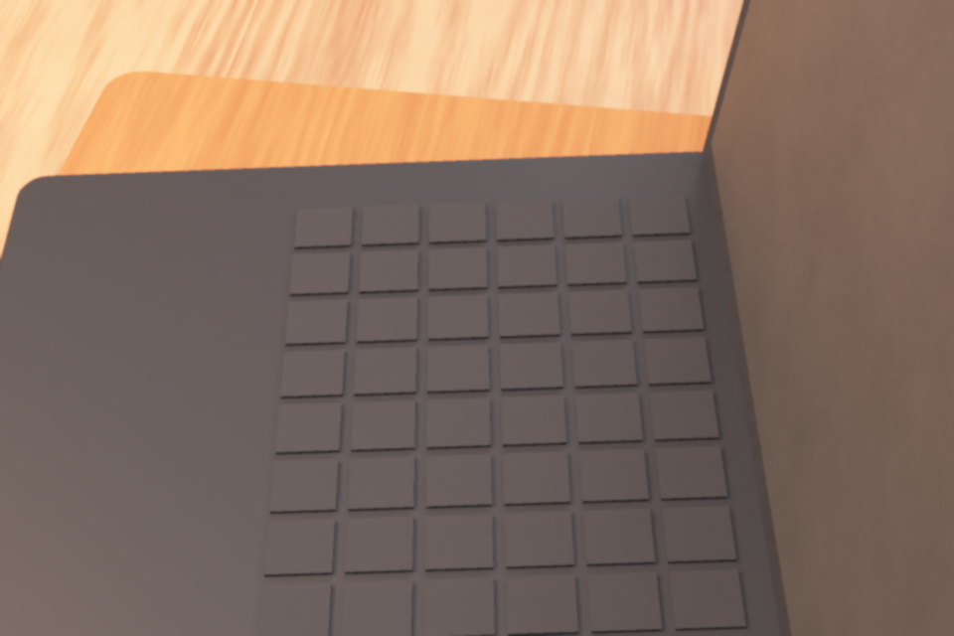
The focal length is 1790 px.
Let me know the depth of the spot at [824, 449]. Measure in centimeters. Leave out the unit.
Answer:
38.0
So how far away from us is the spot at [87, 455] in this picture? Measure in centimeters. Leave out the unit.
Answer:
45.1
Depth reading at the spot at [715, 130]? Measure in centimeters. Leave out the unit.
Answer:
51.1
